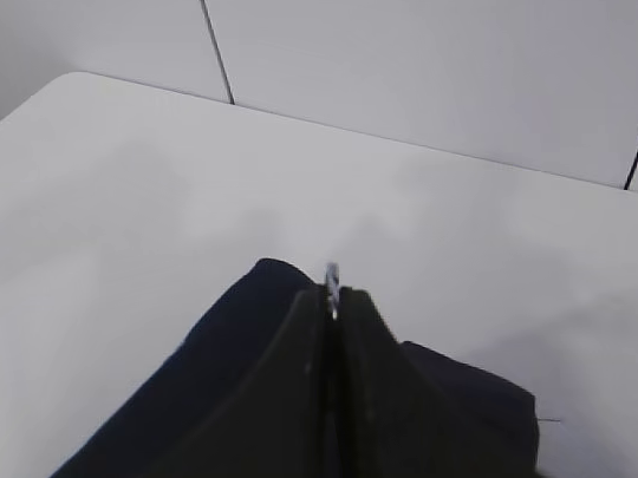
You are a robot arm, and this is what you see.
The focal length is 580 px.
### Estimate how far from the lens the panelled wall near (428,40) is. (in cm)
46.4 centimeters

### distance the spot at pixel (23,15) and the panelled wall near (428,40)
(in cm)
49.4 centimeters

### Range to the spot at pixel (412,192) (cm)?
52.9 centimeters

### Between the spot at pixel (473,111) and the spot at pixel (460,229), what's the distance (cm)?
10.5 centimeters

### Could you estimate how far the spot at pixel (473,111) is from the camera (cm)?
50.2 centimeters

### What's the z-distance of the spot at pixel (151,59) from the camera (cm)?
64.7 centimeters

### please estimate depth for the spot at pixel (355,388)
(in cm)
8.4 centimeters

